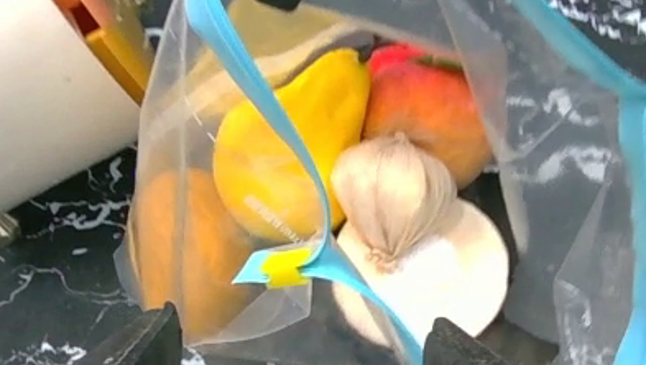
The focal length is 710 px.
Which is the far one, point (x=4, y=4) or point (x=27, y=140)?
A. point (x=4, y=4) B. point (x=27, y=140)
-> B
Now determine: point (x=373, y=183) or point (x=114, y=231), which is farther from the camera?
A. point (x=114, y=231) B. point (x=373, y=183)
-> A
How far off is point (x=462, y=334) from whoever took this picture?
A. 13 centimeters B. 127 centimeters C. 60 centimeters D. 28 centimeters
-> A
